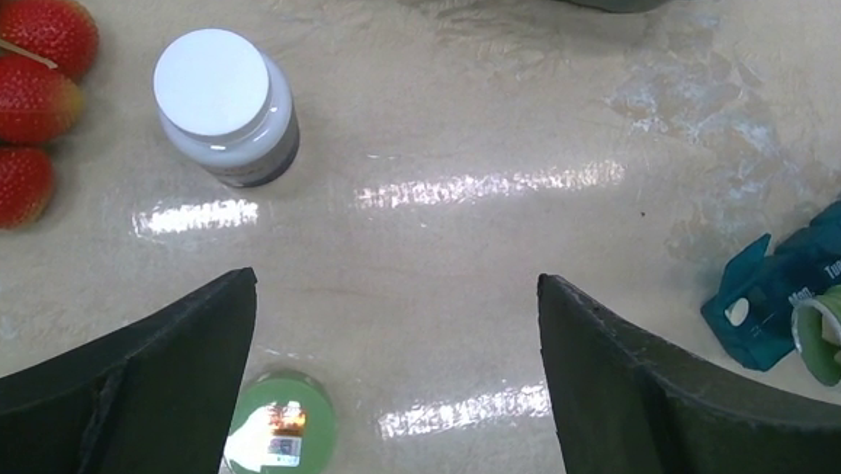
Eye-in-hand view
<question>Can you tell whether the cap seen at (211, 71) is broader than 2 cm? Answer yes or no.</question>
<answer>yes</answer>
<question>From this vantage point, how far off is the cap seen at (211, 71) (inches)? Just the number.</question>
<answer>7.6</answer>
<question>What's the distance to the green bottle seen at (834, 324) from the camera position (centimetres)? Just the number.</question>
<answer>24.3</answer>
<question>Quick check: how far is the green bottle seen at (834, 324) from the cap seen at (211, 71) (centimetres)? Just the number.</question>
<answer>27.4</answer>
